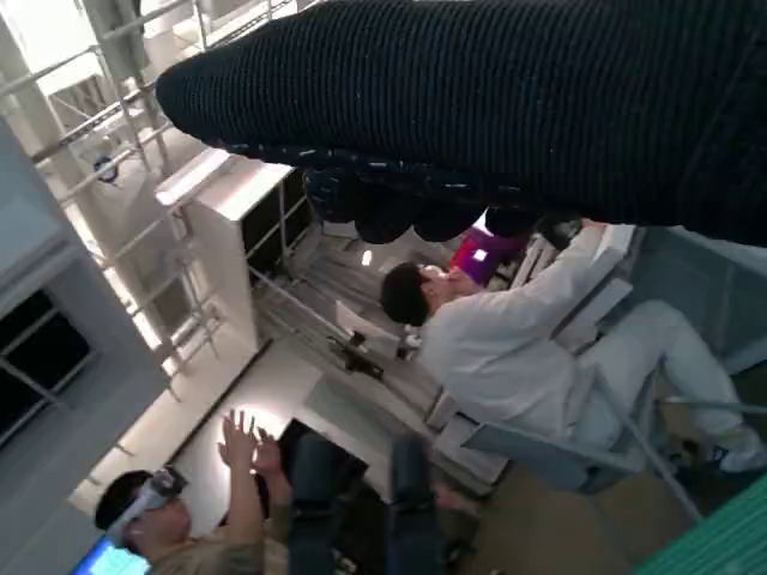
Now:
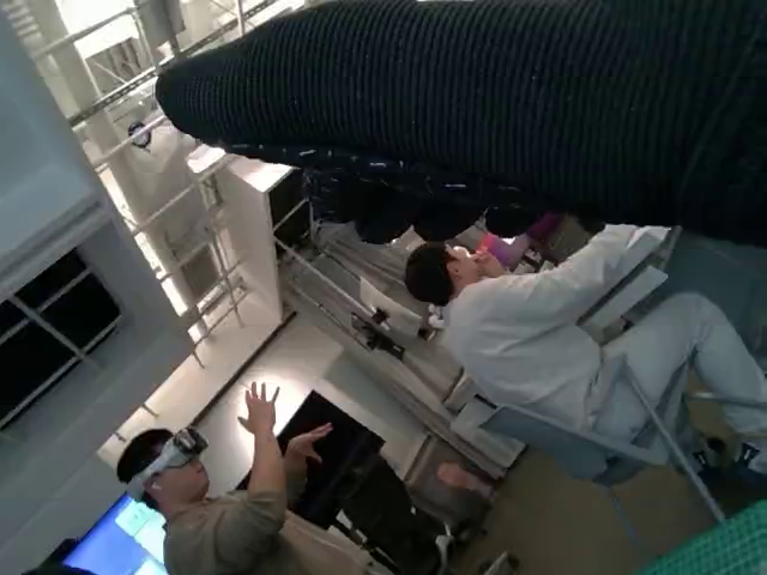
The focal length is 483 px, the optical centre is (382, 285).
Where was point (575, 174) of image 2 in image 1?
on the gripper
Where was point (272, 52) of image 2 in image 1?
on the gripper
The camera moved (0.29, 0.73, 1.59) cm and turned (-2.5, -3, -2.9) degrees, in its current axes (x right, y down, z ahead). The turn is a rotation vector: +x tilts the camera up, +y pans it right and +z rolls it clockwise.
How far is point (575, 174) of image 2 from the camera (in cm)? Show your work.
Same point in image 1: it moves with the camera, so can't triangulate
Depth ≈ 6.6 cm
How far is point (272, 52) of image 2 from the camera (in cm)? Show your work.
Same point in image 1: it moves with the camera, so can't triangulate
Depth ≈ 7.7 cm
